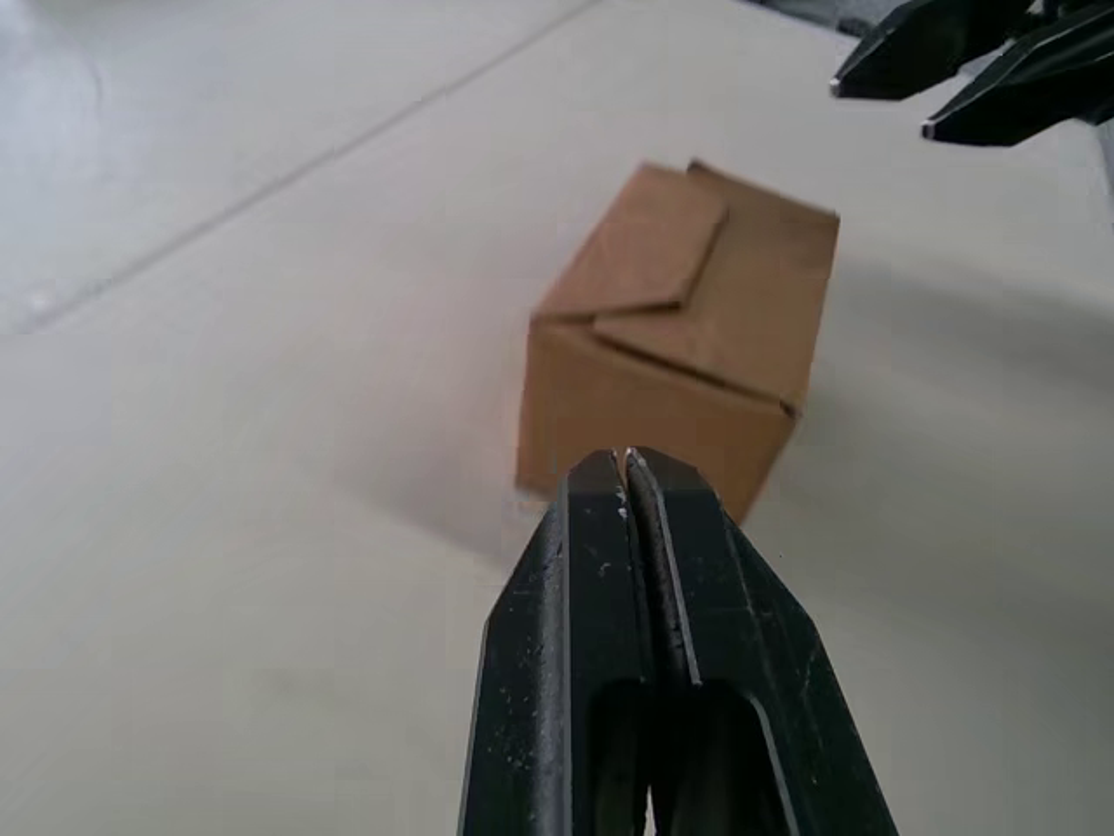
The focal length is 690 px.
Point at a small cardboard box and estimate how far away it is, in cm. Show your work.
Position in the image: (671, 343)
Opposite edges: (534, 311), (809, 366)
Size in pixels = sqrt((809 - 534)**2 + (366 - 311)**2) = 280 px
Physical size ~ 6.9 cm
Depth = focal length * physical size / size in pixels = 690 * 6.9 / 280 = 17.0 cm
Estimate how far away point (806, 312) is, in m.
0.19
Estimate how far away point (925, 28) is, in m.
0.21
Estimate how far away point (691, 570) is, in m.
0.06
